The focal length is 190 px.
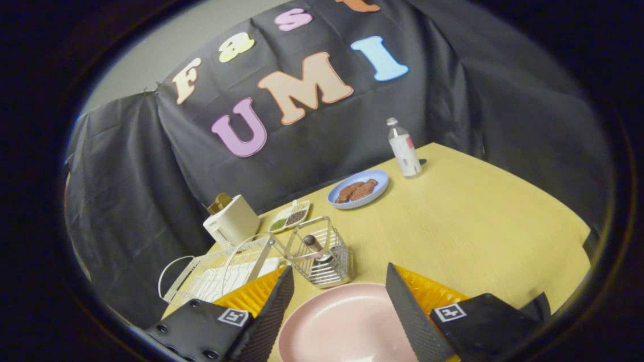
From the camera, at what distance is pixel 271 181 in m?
0.954

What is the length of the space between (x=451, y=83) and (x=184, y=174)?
1.538 m

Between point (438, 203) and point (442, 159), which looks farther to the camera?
point (442, 159)

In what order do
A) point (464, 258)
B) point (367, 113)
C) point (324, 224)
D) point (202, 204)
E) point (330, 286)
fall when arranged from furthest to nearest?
point (202, 204) → point (367, 113) → point (324, 224) → point (330, 286) → point (464, 258)

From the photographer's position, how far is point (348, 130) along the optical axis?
0.790m

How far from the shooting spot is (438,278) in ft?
0.623

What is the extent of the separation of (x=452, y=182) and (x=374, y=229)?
23.9 cm

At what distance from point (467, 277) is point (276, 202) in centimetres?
95.2

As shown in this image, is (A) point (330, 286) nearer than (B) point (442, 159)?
Yes

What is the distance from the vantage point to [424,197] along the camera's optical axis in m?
0.384

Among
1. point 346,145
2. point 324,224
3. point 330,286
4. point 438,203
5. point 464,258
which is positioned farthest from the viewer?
point 346,145

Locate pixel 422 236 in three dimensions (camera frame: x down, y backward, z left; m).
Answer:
(0.111, -0.284, -0.178)

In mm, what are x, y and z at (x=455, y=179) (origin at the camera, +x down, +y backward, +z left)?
(-14, -380, -330)

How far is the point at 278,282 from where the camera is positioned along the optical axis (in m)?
0.106

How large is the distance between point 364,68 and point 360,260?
812 millimetres

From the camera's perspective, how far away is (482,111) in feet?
1.825

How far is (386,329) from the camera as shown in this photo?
0.490ft

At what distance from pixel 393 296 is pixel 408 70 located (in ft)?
2.839

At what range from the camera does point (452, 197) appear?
0.328 m

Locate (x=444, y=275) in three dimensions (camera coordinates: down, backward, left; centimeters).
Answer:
(15.0, -18.9, -17.1)

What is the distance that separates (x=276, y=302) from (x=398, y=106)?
81.4 centimetres

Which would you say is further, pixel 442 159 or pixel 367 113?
pixel 367 113

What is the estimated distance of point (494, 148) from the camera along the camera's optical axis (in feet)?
1.856
